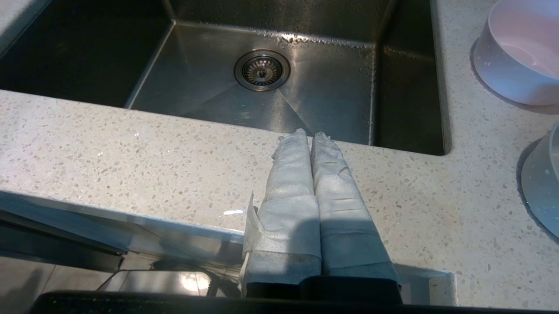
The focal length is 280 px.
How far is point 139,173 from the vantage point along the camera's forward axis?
0.782 feet

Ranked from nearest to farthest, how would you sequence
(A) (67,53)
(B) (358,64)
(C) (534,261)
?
(C) (534,261) < (A) (67,53) < (B) (358,64)

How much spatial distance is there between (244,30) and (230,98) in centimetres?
19.7

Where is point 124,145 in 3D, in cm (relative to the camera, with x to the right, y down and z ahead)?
(-14.0, -1.2, 25.0)

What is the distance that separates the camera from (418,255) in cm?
21.3

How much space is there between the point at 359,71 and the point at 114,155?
0.514 meters

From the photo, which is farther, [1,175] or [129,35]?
[129,35]

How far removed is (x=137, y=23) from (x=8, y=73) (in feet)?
0.895

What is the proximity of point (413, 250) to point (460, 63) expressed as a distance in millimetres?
229

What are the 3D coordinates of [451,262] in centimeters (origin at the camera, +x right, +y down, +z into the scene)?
(13.1, 8.0, 21.2)

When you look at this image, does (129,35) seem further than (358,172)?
Yes

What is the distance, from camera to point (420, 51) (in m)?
0.380

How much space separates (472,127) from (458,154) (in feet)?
0.125

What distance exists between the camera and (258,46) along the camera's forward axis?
642 millimetres

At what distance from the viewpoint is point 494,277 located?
0.209 metres

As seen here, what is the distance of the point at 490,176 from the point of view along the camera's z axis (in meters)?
0.247

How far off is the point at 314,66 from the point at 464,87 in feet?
1.187

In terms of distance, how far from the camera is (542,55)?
0.306 meters

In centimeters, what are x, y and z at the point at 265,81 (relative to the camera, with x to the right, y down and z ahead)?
(-3.2, -16.4, 59.7)

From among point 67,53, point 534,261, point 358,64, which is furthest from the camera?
point 358,64

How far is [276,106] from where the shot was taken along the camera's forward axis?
22.39 inches

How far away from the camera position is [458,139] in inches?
10.45

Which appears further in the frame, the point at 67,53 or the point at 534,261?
the point at 67,53
